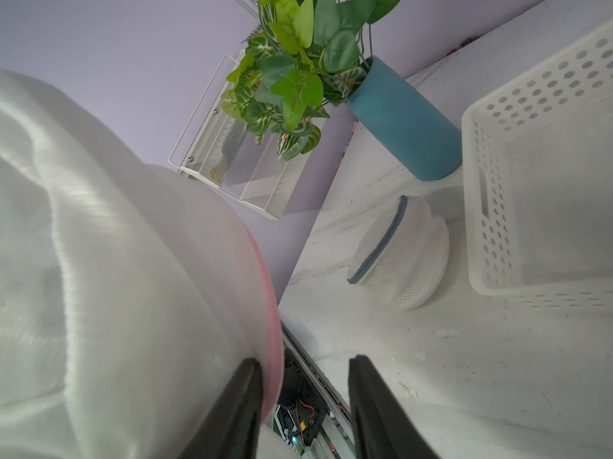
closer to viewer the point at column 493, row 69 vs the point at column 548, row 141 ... the point at column 548, row 141
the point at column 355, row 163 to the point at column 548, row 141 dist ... 0.458 metres
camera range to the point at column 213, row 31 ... 0.687 metres
